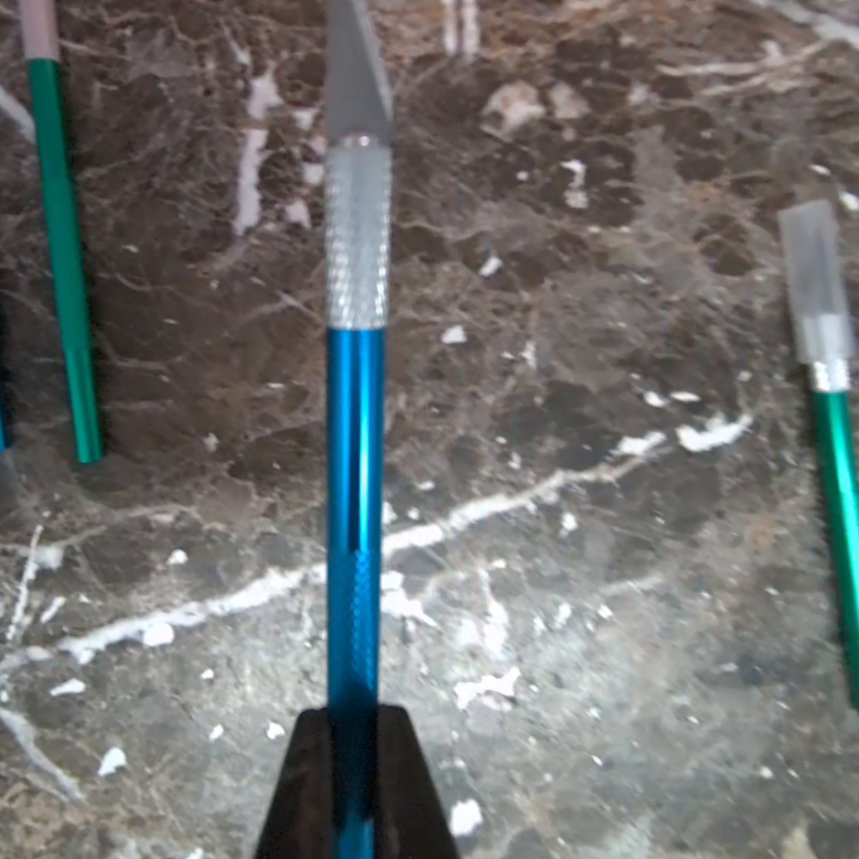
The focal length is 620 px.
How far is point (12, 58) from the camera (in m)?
0.158
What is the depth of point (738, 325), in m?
0.174
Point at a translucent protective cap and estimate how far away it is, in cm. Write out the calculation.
Pixel: (810, 222)
Edge pixels: (804, 203), (828, 362)
Apparent size = √((828 - 804)² + (362 - 203)²) = 161 px
Actual size ≈ 4.1 cm
Depth = focal length · actual size / apparent size = 620 · 4.1 / 161 = 15.8 cm
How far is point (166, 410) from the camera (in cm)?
16.6
